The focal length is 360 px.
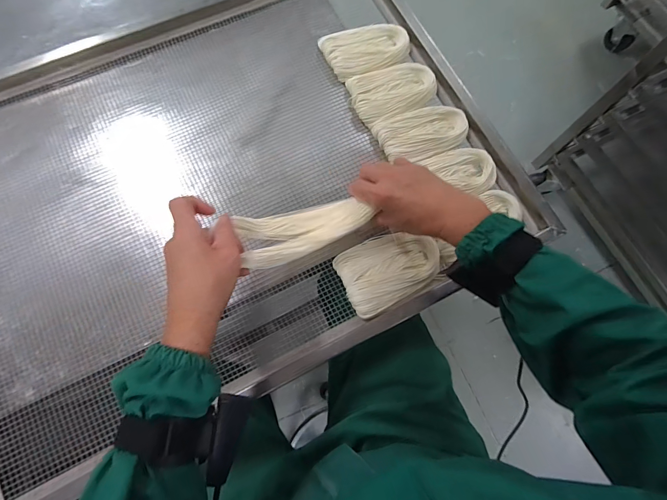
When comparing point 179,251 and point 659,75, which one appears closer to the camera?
point 179,251

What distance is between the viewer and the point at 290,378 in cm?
44.3

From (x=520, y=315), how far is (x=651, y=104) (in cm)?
78.2

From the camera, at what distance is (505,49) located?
147.0 cm

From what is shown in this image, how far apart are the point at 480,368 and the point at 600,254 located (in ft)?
2.061

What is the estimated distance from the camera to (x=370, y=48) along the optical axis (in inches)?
22.26

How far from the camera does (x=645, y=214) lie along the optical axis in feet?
3.128

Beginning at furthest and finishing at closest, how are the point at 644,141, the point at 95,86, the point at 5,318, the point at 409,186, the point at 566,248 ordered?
the point at 566,248 > the point at 644,141 > the point at 95,86 > the point at 5,318 > the point at 409,186

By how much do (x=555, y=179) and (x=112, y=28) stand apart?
1.260 m

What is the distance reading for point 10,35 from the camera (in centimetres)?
60.5

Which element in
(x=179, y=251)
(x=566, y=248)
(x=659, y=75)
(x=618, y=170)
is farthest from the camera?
(x=566, y=248)

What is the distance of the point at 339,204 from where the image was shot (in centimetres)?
46.1

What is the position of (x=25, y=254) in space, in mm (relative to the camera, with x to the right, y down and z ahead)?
(-424, 7, 490)

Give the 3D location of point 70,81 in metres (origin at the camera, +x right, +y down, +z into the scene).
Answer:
(-0.419, -0.269, 0.566)

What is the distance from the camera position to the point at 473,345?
3.583 ft

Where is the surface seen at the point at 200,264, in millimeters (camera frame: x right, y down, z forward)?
(-119, 13, 319)

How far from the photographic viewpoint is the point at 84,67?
22.61 inches

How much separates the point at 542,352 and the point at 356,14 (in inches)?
40.45

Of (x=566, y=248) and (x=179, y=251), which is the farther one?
(x=566, y=248)

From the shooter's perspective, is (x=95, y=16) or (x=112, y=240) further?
(x=95, y=16)

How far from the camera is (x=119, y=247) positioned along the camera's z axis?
1.609 ft

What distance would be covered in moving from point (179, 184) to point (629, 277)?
4.199 feet

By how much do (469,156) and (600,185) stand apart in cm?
78.6
